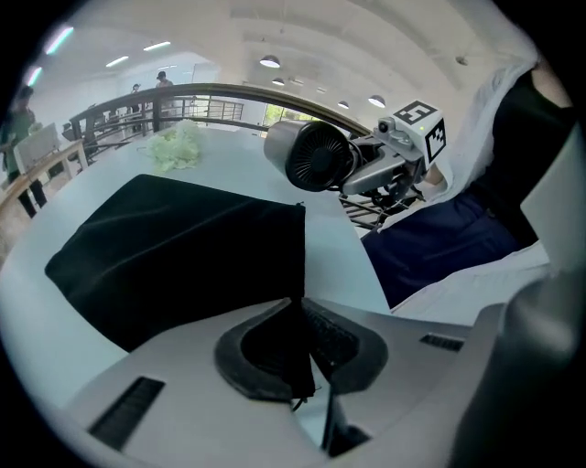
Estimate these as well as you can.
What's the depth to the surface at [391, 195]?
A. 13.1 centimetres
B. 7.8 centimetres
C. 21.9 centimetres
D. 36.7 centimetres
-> C.
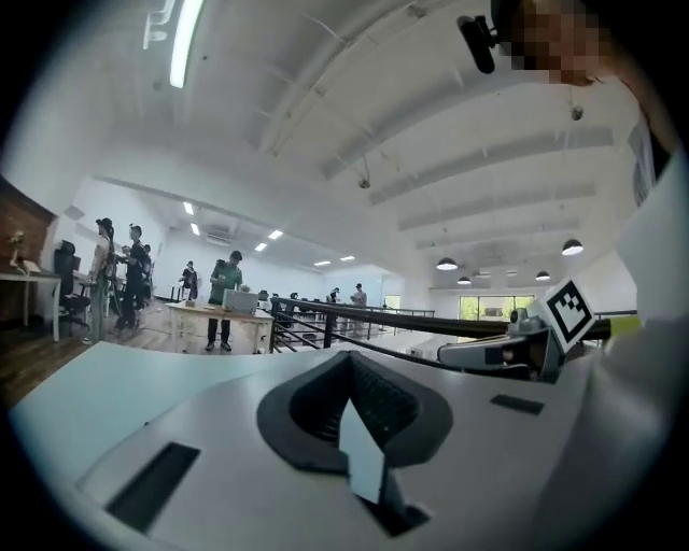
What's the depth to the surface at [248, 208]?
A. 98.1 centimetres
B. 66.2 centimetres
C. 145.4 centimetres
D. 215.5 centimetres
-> D.
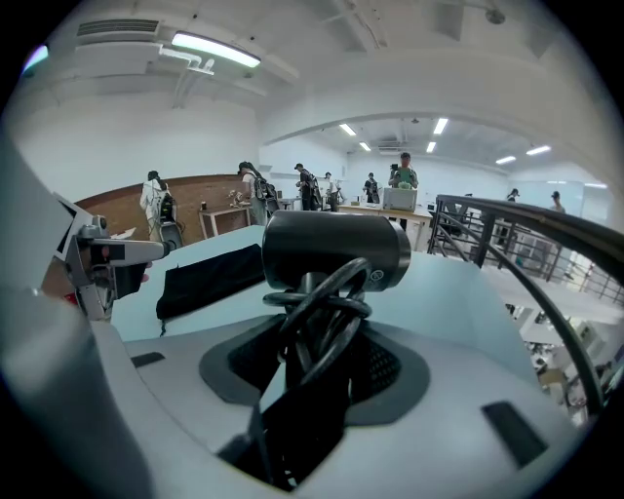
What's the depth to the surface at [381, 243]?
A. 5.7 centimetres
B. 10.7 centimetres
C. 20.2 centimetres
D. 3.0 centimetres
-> B.
